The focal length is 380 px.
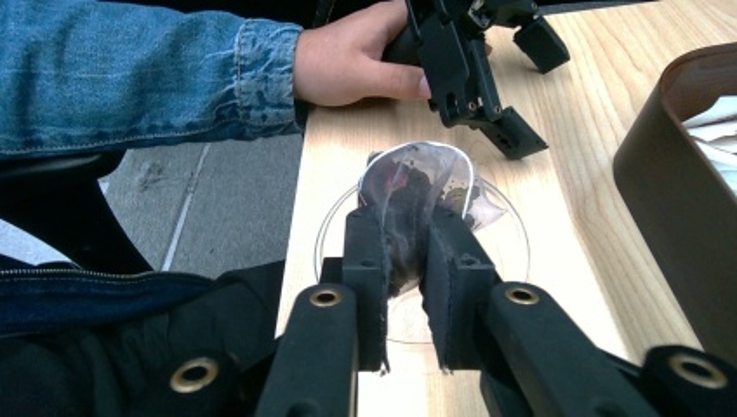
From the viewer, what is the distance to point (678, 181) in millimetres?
180

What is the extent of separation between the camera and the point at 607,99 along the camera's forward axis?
27.5 cm

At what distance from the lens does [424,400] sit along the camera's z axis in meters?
0.184

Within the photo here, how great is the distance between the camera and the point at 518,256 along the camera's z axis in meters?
0.218

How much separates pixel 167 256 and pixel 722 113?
3.777ft

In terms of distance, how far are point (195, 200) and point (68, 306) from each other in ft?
3.015

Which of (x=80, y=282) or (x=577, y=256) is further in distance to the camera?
(x=80, y=282)

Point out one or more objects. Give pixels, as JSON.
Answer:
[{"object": "translucent tea bag", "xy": [418, 178]}, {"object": "small clear round dish", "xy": [511, 238]}]

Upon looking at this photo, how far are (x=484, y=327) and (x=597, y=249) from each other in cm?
17.8

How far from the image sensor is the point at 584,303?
0.198 m

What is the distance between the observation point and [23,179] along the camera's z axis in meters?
0.268

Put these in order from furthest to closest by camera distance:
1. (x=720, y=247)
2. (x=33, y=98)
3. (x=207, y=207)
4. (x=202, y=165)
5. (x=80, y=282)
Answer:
(x=202, y=165) → (x=207, y=207) → (x=80, y=282) → (x=33, y=98) → (x=720, y=247)

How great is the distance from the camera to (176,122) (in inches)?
10.76

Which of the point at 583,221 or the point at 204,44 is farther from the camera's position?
the point at 204,44

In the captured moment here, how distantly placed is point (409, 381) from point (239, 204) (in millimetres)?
1024

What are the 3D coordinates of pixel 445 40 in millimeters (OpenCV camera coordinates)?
(44, -94, 212)

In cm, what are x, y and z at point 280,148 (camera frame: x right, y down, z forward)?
(-28.3, -19.4, 122.9)

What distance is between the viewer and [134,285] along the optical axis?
327 millimetres
